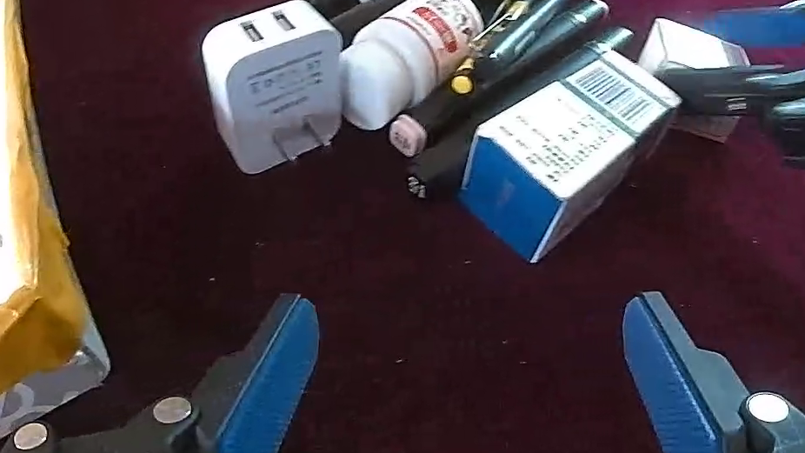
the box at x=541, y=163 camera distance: 15.2cm
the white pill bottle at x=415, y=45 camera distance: 18.5cm
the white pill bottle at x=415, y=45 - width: 3.3cm
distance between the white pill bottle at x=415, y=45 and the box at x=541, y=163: 6.6cm
